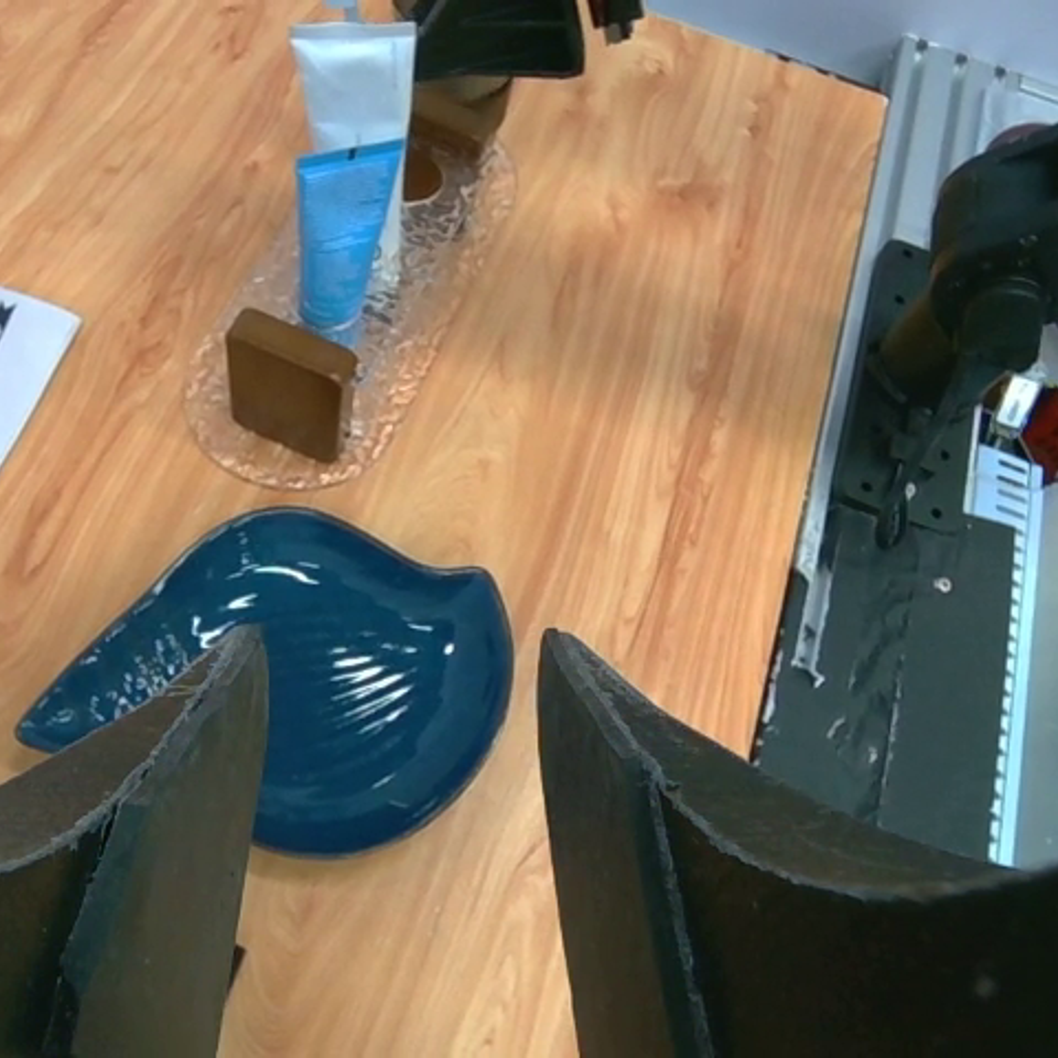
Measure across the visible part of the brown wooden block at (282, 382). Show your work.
Real size ≈ 6.3 cm
Edges: (227, 359), (349, 411)
Apparent size = √((349 - 227)² + (411 - 359)²) = 133 px
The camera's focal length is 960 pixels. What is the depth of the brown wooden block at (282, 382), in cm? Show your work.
Depth = focal length · real size / apparent size = 960 · 6.3 / 133 = 45.5 cm
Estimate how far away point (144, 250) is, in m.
0.543
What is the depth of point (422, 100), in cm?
49.5
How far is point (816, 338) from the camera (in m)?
0.572
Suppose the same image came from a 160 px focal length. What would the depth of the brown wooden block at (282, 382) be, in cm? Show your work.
Depth = focal length · real size / apparent size = 160 · 6.3 / 133 = 7.6 cm
